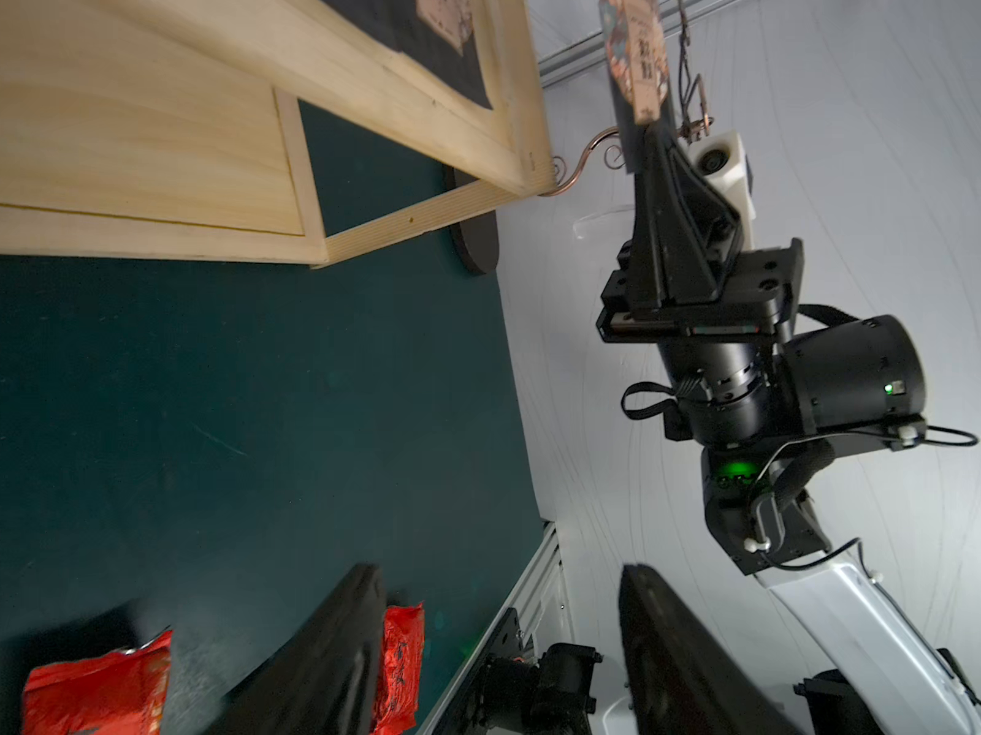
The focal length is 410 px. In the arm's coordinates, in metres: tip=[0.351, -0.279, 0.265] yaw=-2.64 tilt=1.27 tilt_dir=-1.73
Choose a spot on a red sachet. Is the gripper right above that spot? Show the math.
Red sachet: at (103, 695)
Where the gripper would land: (49, 559)
Error right in the picture ≈ 0.029 m
Error up in the picture ≈ -0.056 m
Picture right, in the arm's axes = (cos(yaw), sin(yaw)) = (cos(-2.64), sin(-2.64)) = (-0.877, -0.481)
Picture up, in the arm's axes = (-sin(yaw), cos(yaw)) = (0.481, -0.877)
Move = error right × picture right + error up × picture up = 0.029 × (-0.877, -0.481) + (-0.056) × (0.481, -0.877) = (-0.052, 0.035) m
Goal = tip + move = (0.351, -0.279) + (-0.052, 0.035) = (0.299, -0.244) m
Distance to move = √((-0.052)² + 0.035²) = 0.063 m
Lined up (within 0.02 m)? 0.063 ≥ 0.02, so no
